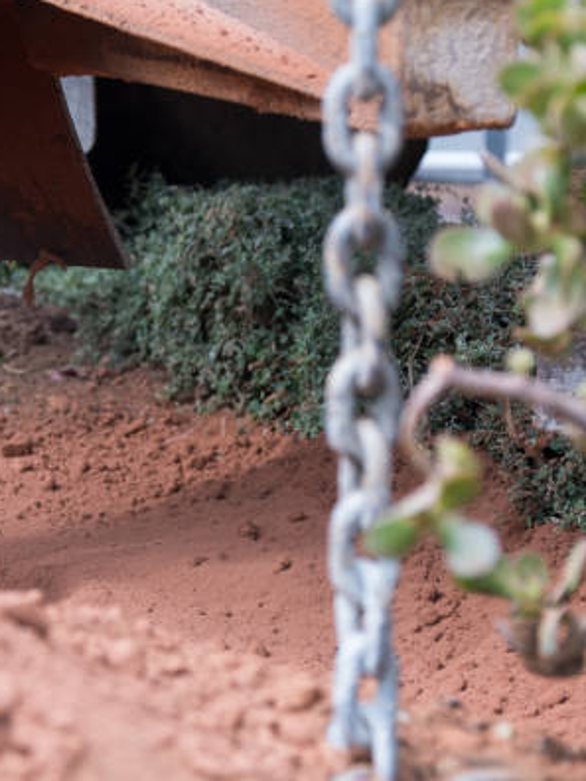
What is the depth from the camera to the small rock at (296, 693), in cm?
164.1
